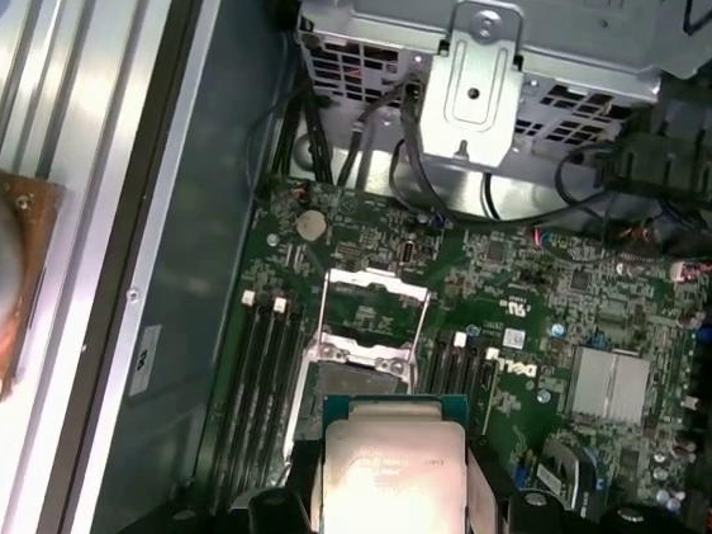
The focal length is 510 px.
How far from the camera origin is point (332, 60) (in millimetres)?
292

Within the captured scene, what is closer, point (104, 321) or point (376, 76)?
point (104, 321)

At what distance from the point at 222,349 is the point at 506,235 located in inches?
7.90

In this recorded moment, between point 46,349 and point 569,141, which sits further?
point 46,349

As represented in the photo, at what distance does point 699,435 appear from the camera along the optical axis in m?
0.310

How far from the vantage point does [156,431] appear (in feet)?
0.835

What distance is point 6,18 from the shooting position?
37.1 centimetres

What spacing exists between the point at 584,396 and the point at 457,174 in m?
0.167

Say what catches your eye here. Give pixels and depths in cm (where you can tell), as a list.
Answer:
- silvery cpu cover (371, 288)
- metal drive cage (470, 24): 25.7 cm

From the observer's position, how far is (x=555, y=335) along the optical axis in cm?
32.5

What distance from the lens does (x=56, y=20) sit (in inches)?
14.63

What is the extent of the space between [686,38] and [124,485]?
1.064 feet

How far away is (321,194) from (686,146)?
212mm

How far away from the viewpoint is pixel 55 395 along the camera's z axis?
1.162ft

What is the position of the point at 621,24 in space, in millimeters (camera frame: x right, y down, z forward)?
(138, -126, 254)

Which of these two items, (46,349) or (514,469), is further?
(46,349)

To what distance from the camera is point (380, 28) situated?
26.0 cm

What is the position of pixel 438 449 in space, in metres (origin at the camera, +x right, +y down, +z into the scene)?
(0.025, 0.054, 0.149)
